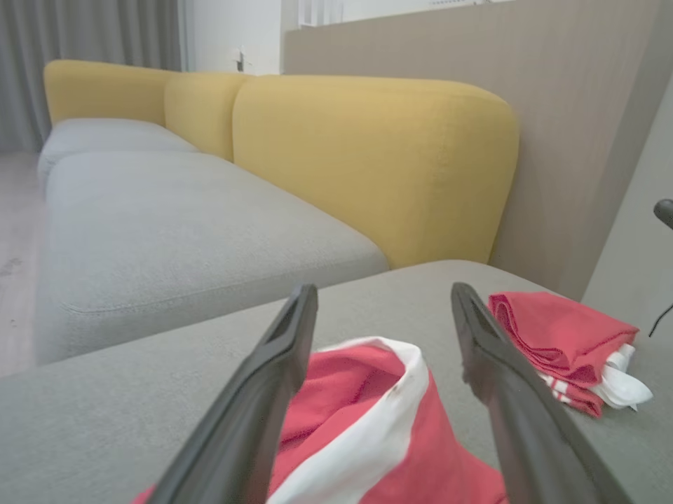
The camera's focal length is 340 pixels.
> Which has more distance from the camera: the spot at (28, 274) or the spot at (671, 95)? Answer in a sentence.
Of the spot at (671, 95) and the spot at (28, 274), the more remote from the camera is the spot at (28, 274).
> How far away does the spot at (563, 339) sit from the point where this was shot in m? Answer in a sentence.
In camera coordinates, the spot at (563, 339) has a depth of 0.329 m.
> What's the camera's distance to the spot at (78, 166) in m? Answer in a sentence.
The estimated depth of the spot at (78, 166) from the camera is 1.058 m.
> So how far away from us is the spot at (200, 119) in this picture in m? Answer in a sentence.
The distance between the camera and the spot at (200, 119) comes out to 1.777 m.
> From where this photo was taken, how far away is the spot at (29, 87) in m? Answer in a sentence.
The camera sees the spot at (29, 87) at a depth of 2.683 m.
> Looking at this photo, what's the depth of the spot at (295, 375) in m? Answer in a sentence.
The depth of the spot at (295, 375) is 0.081 m.
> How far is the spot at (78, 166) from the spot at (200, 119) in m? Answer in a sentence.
A straight line from the spot at (78, 166) to the spot at (200, 119) would be 0.829 m long.
